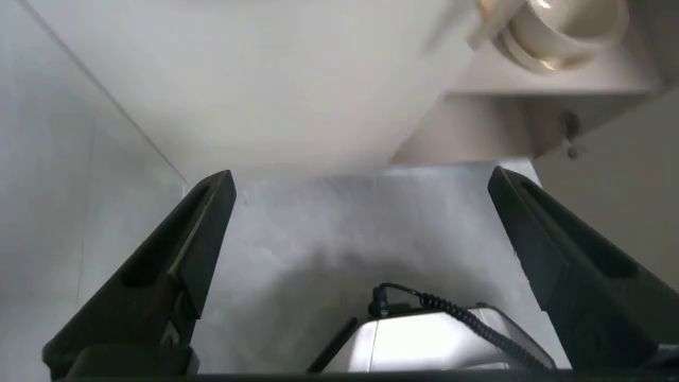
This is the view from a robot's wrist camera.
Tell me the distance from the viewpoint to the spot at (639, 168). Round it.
Around 58 cm.
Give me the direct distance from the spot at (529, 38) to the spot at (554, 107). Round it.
I get 36 cm.
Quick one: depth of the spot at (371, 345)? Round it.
Its depth is about 52 cm.
